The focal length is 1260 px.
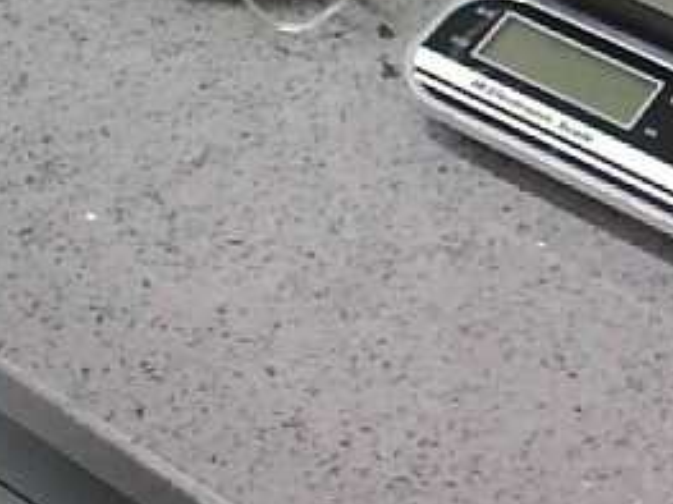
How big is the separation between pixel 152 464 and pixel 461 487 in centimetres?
7.9

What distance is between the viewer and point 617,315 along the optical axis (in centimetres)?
34.5

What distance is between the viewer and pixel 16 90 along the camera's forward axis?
410mm

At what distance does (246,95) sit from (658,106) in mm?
128

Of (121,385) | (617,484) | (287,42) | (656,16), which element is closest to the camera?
(617,484)

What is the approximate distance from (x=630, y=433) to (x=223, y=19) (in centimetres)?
19.6

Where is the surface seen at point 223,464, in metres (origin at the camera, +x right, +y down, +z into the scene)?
(-0.029, 0.055, 0.326)

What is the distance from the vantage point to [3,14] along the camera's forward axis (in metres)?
0.431

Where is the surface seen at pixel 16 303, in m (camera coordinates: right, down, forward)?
(-0.087, 0.015, 0.361)

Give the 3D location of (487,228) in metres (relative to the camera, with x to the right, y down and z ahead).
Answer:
(0.044, -0.007, 0.366)

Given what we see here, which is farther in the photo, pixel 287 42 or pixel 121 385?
pixel 287 42

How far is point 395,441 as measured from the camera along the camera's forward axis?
1.070 feet

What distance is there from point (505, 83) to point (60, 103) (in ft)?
0.451

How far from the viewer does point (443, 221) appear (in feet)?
1.211

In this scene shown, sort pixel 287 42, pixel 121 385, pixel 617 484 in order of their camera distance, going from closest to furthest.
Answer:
pixel 617 484 → pixel 121 385 → pixel 287 42

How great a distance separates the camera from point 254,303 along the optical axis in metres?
0.356

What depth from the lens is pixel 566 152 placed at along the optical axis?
35.5cm

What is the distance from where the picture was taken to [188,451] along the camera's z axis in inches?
12.95

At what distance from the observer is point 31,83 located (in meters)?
0.412

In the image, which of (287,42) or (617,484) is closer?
(617,484)

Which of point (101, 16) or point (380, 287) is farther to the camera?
point (101, 16)

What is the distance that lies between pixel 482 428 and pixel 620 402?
3.8cm

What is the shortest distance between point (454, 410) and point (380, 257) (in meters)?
0.055
